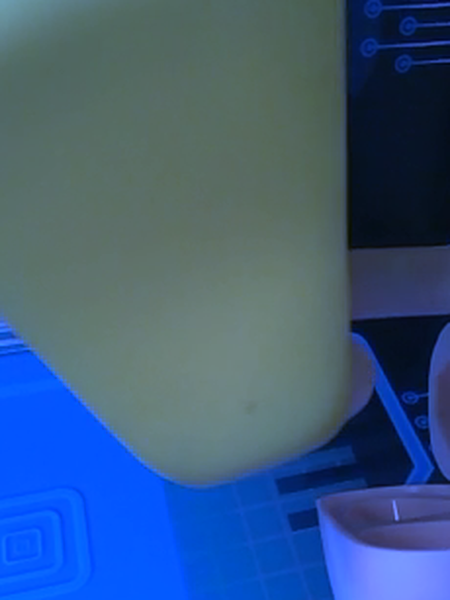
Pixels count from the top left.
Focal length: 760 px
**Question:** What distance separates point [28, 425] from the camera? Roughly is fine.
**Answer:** about 79 cm

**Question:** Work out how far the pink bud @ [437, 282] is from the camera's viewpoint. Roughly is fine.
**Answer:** about 7 cm

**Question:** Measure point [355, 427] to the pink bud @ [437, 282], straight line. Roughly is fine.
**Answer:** about 72 cm

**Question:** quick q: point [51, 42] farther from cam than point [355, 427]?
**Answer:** no

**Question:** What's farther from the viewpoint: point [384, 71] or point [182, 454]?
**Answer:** point [384, 71]

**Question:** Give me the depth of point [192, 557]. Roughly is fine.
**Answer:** about 66 cm

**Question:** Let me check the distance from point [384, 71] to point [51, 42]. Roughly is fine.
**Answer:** about 81 cm

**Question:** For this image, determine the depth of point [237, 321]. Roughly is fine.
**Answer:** about 5 cm

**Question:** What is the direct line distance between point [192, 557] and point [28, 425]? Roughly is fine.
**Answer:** about 24 cm

